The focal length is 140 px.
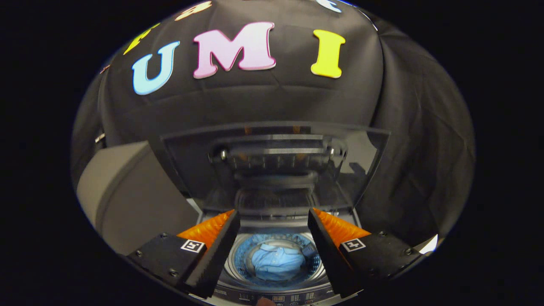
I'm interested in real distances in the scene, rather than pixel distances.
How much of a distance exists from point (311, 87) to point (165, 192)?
66.9 centimetres

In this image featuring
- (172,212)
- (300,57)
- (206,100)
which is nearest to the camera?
(172,212)

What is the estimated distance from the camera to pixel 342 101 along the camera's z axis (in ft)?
1.94

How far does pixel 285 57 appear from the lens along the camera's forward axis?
0.45 meters

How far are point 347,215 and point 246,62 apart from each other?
27.54 inches

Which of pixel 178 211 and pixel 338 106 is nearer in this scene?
pixel 178 211

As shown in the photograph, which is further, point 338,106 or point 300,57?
point 338,106

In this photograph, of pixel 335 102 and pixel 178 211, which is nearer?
pixel 178 211

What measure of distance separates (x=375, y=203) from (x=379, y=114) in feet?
1.92

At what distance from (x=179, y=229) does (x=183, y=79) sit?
0.66 metres

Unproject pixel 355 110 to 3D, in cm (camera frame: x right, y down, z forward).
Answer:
(44.2, -26.4, 62.0)

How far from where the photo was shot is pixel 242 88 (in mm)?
536

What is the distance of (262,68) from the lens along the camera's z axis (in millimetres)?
484

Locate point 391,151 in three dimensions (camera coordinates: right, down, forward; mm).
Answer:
(618, -16, 527)

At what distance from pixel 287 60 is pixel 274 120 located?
0.33 meters

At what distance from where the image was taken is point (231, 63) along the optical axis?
453 mm

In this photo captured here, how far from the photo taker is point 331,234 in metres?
0.09

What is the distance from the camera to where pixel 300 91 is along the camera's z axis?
22.15 inches

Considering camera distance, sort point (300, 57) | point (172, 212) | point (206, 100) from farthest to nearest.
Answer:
point (206, 100), point (300, 57), point (172, 212)

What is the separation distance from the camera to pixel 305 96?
57.5 cm

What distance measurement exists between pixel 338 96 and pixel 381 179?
1.823 ft

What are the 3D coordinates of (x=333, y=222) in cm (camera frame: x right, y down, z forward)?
(6.0, 7.8, 11.0)

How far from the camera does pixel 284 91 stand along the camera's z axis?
0.56 meters
